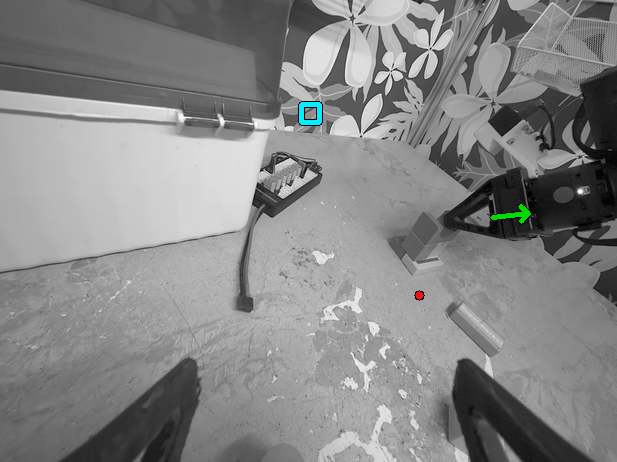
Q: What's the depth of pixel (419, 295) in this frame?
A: Around 32.3 cm
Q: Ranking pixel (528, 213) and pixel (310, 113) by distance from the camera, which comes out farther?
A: Pixel (310, 113)
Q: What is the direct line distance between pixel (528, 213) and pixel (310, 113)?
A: Around 49.0 cm
